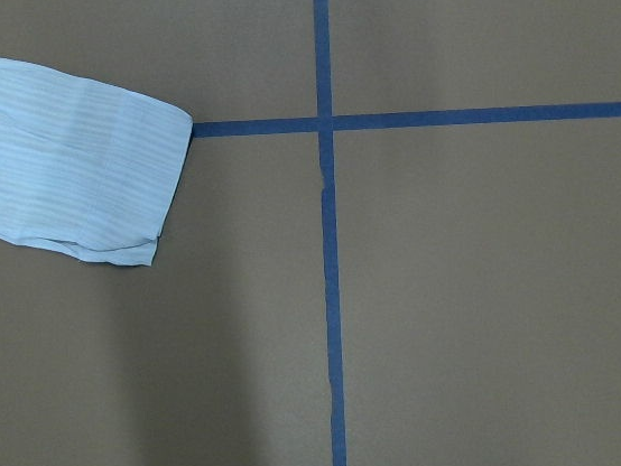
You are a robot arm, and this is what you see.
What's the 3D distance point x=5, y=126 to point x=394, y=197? 27.2 centimetres
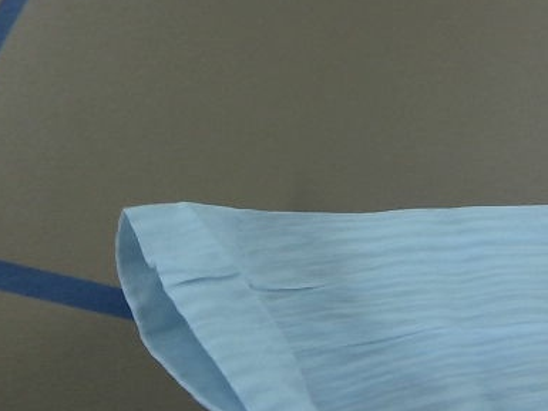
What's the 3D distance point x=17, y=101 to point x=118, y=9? 6.0 centimetres
